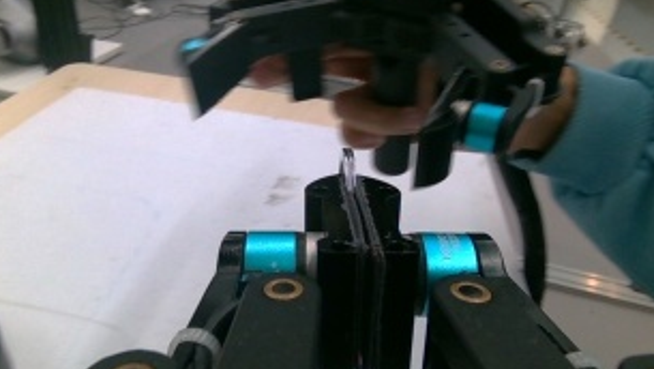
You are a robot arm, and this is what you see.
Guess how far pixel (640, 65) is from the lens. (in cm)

25.3 centimetres

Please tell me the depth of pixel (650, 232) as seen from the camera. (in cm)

26.2 centimetres

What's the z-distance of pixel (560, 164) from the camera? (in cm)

25.3 centimetres

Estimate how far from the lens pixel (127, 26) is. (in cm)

267.4 centimetres

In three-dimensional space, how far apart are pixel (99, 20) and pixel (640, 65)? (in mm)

3032 millimetres

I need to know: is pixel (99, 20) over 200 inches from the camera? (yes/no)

no

